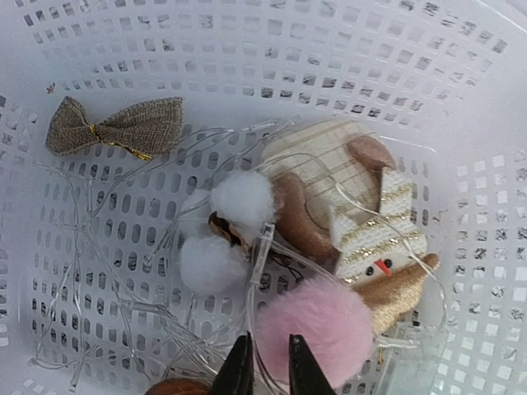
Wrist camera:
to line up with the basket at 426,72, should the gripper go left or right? right
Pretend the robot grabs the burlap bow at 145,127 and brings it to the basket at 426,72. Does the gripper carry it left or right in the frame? right
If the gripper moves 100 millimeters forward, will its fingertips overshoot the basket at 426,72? yes
